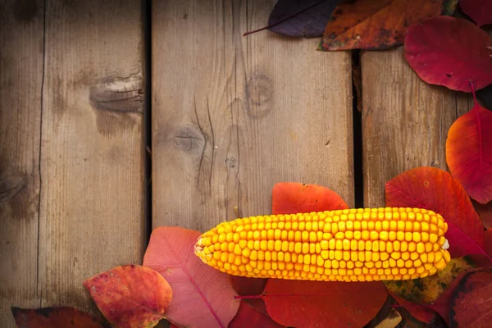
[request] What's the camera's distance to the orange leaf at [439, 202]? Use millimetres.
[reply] 480 millimetres
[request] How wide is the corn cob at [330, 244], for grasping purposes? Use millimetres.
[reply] 46 millimetres
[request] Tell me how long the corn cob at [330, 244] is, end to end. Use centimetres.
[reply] 17.5 centimetres
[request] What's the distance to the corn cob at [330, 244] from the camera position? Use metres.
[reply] 0.452 metres
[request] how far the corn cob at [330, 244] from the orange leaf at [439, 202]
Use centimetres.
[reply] 9.2 centimetres
